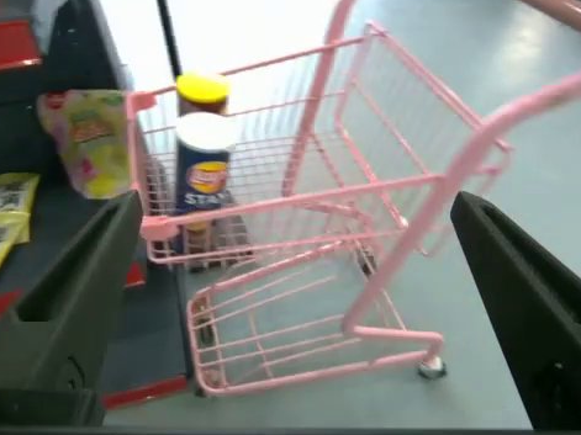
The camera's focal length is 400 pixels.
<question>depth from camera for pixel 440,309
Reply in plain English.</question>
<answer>Estimated at 50.1 inches.</answer>
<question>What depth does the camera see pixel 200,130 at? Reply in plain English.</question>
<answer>Somewhere near 17.7 inches.</answer>
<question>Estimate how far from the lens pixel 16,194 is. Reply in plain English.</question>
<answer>Approximately 30.0 inches.</answer>
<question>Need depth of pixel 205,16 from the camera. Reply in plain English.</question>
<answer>About 101.9 inches.</answer>
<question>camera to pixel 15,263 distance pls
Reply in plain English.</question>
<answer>Around 26.8 inches.</answer>
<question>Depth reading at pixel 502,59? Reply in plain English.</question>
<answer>The camera is 96.4 inches from pixel 502,59.</answer>
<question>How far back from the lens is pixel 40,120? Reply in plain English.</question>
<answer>Its depth is about 29.6 inches.</answer>
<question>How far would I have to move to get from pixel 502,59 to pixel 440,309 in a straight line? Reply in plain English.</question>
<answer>72.9 inches or so.</answer>
